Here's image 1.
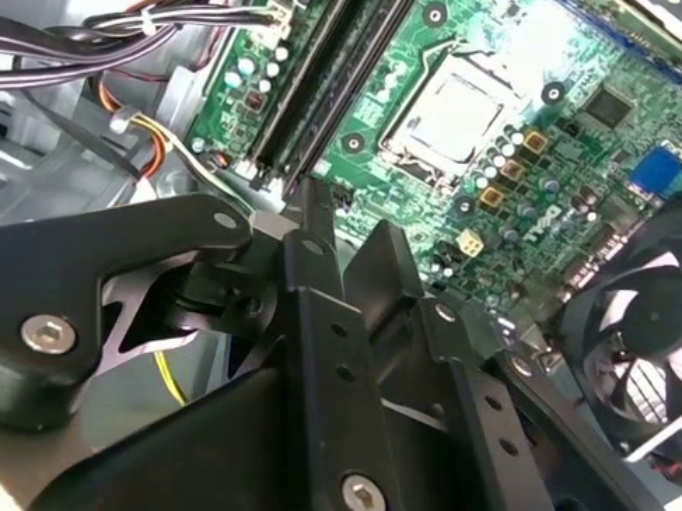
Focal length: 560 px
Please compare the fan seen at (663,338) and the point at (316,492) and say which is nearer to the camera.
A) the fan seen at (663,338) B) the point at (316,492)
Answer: B) the point at (316,492)
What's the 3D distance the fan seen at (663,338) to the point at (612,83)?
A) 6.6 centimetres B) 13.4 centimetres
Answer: B) 13.4 centimetres
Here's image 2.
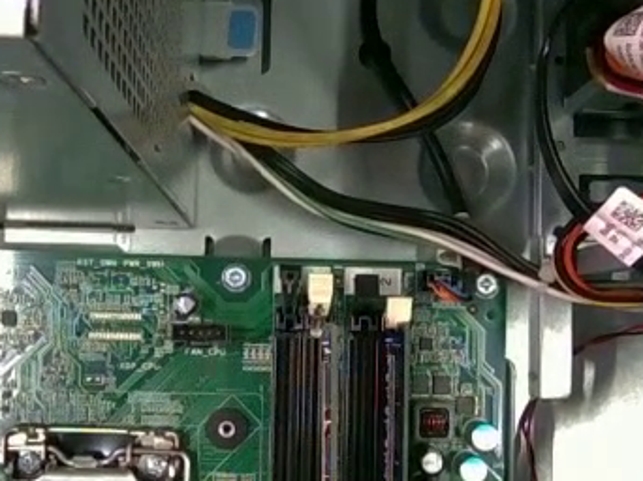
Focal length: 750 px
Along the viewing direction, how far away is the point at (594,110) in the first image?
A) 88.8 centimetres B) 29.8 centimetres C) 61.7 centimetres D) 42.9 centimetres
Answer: B) 29.8 centimetres
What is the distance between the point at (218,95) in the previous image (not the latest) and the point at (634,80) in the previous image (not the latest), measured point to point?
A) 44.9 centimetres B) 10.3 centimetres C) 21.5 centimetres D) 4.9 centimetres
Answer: C) 21.5 centimetres
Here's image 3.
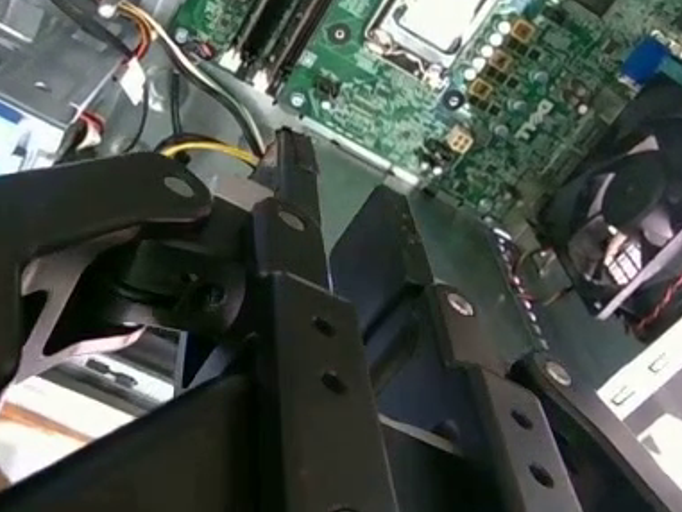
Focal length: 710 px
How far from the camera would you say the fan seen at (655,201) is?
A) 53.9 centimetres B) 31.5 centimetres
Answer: B) 31.5 centimetres
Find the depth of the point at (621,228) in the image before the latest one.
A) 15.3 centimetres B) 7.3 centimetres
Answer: A) 15.3 centimetres
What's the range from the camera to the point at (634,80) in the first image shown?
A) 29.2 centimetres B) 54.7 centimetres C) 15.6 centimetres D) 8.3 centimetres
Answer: A) 29.2 centimetres
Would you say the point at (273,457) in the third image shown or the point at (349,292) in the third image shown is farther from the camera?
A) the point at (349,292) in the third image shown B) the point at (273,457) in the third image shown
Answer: A) the point at (349,292) in the third image shown
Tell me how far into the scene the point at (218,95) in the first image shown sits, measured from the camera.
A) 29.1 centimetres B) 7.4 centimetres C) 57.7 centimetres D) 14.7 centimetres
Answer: A) 29.1 centimetres
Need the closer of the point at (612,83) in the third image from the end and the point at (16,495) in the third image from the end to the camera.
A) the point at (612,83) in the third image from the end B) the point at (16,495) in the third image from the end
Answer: B) the point at (16,495) in the third image from the end
